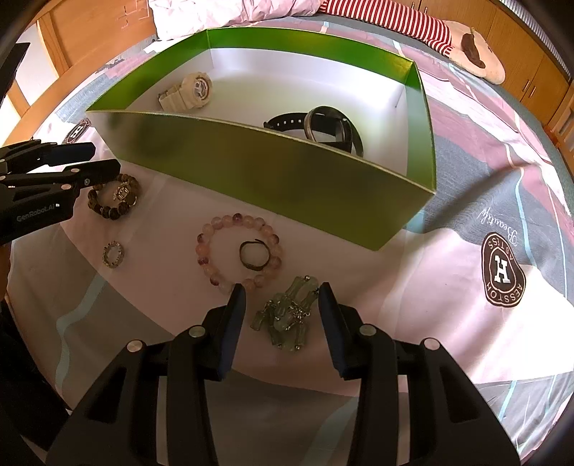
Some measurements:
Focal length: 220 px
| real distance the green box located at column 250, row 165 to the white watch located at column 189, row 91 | 6 inches |
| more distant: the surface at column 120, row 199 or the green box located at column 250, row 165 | the surface at column 120, row 199 |
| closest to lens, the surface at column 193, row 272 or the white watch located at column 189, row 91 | the surface at column 193, row 272 |
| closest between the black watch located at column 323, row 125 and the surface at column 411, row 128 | the surface at column 411, row 128 |
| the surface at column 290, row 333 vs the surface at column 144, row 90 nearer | the surface at column 290, row 333 |
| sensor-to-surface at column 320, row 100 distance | 8 inches |
